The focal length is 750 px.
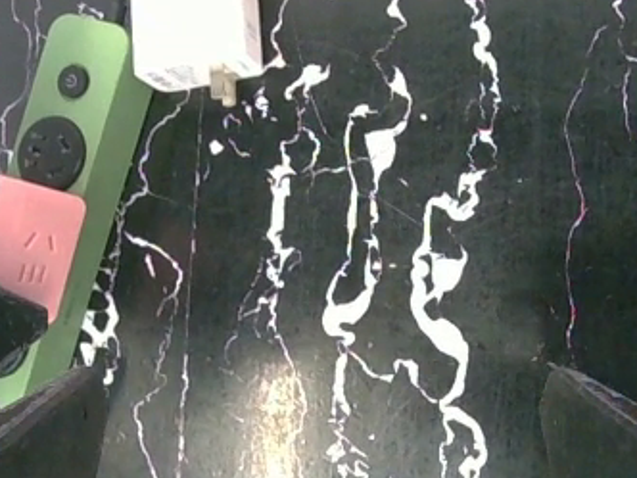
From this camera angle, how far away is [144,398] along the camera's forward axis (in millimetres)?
357

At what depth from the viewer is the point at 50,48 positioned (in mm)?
360

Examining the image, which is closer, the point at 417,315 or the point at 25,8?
the point at 417,315

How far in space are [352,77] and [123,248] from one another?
0.450 ft

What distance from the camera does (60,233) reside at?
32.8 cm

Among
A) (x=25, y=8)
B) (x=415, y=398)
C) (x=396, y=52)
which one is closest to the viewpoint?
(x=415, y=398)

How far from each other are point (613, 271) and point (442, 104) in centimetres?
10.1

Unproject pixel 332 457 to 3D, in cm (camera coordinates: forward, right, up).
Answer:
(32.5, 0.6, -9.6)

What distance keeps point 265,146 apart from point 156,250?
73 mm

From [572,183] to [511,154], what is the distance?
0.028m

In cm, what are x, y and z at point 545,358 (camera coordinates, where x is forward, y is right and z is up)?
(30.3, 9.3, -4.9)

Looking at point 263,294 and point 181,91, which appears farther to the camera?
point 181,91

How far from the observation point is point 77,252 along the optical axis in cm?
35.2

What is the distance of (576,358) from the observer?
299 mm

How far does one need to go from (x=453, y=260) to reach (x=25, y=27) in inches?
10.11

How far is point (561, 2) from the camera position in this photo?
0.318 m

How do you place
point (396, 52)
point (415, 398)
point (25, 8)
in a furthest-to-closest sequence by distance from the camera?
1. point (25, 8)
2. point (396, 52)
3. point (415, 398)

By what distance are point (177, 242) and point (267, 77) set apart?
8.8cm

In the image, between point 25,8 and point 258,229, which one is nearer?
point 258,229

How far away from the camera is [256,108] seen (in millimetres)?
356

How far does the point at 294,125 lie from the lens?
349 millimetres

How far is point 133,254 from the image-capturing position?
368 mm

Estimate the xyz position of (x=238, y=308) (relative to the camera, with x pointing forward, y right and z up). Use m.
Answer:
(0.347, -0.037, -0.032)
